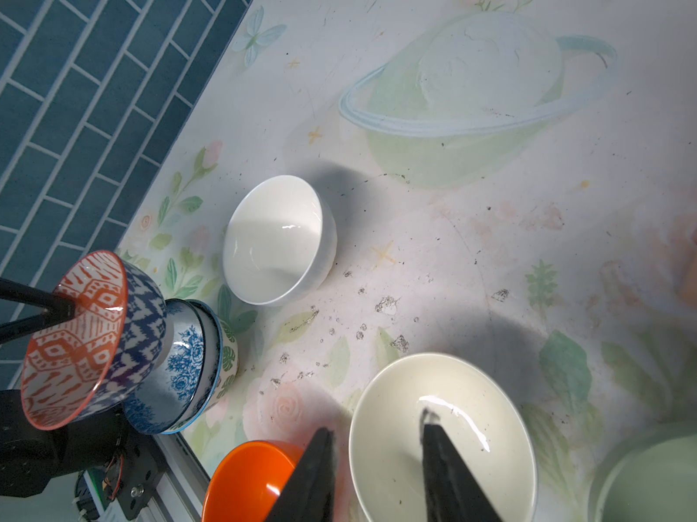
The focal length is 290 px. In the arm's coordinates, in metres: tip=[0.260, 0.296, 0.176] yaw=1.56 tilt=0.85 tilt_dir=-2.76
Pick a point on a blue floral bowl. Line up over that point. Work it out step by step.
Blue floral bowl: pixel (153, 416)
Where the gripper would land: (450, 398)
Offset right in the picture ≈ -0.275 m
Offset up in the picture ≈ -0.022 m
Picture right, in the arm's axes = (cos(yaw), sin(yaw)) = (cos(1.56), sin(1.56)) = (0.011, 1.000)
Picture up, in the arm's axes = (-sin(yaw), cos(yaw)) = (-1.000, 0.011)
Move = offset right * picture right + offset up * picture up = -0.275 * (0.011, 1.000) + (-0.022) * (-1.000, 0.011) = (0.019, -0.275) m
Target = tip + move = (0.260, 0.296) + (0.019, -0.275) = (0.279, 0.021) m
Length of the move = sqrt(0.019^2 + (-0.275)^2) = 0.276 m
Already lined up (within 0.02 m)? 0.276 >= 0.02, so no
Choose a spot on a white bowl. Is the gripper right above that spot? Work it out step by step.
White bowl: pixel (281, 240)
Where the gripper would land: (450, 398)
Offset right in the picture ≈ -0.169 m
Offset up in the picture ≈ 0.145 m
Picture right, in the arm's axes = (cos(yaw), sin(yaw)) = (cos(1.56), sin(1.56)) = (0.011, 1.000)
Picture up, in the arm's axes = (-sin(yaw), cos(yaw)) = (-1.000, 0.011)
Move = offset right * picture right + offset up * picture up = -0.169 * (0.011, 1.000) + 0.145 * (-1.000, 0.011) = (-0.147, -0.167) m
Target = tip + move = (0.260, 0.296) + (-0.147, -0.167) = (0.113, 0.129) m
Length of the move = sqrt((-0.147)^2 + (-0.167)^2) = 0.222 m
Lined up (within 0.02 m)? 0.222 >= 0.02, so no
